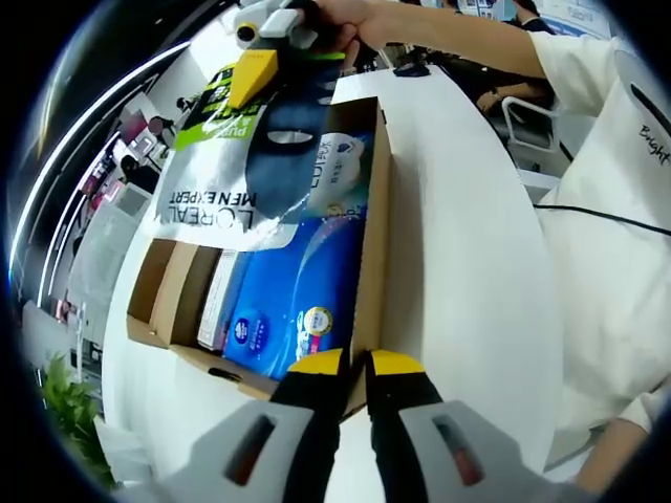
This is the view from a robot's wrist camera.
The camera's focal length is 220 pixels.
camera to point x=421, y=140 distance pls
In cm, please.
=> Close to 28.4 centimeters.
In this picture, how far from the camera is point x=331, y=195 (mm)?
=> About 186 millimeters from the camera.
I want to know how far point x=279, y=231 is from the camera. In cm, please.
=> It's roughly 9.8 centimeters from the lens.
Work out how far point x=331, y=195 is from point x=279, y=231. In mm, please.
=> Looks like 99 millimeters.
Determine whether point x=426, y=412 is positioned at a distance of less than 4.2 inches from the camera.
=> yes
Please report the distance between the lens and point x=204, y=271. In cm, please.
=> The depth is 17.1 centimeters.
